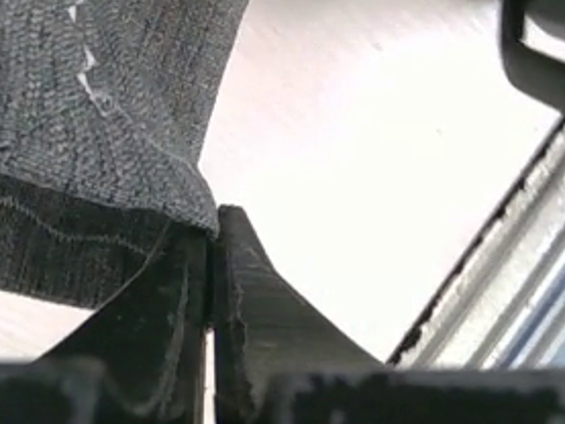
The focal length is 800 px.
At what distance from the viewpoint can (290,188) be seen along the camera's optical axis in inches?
10.56

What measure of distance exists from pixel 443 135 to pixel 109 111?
0.173 meters

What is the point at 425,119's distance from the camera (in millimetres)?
290

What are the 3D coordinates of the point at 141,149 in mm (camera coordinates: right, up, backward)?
(-27, 12, -150)

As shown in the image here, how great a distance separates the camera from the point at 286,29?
243 mm

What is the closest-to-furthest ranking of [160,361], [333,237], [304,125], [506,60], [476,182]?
[160,361], [506,60], [304,125], [333,237], [476,182]

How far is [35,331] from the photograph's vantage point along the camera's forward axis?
0.776ft

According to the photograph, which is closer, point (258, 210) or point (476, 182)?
point (258, 210)

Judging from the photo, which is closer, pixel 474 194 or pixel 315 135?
pixel 315 135

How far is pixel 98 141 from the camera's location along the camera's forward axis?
0.490 feet

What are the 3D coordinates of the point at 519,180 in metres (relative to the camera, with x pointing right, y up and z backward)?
(0.096, 0.014, -0.332)

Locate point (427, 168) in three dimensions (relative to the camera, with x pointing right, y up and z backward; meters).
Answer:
(0.053, 0.017, -0.300)

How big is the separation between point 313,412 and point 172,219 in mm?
106

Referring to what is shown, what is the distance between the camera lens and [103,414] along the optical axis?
40mm

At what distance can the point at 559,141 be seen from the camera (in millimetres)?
336

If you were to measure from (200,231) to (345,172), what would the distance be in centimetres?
15.4

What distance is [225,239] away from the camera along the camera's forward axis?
0.408 ft

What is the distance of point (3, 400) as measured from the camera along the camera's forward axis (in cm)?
3.4

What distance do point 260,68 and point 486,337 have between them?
0.179 metres

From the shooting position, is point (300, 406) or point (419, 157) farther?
point (419, 157)

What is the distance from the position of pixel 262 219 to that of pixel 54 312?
0.241 feet

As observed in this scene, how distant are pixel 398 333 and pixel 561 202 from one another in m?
0.094

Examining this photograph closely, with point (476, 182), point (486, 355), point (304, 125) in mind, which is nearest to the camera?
point (304, 125)
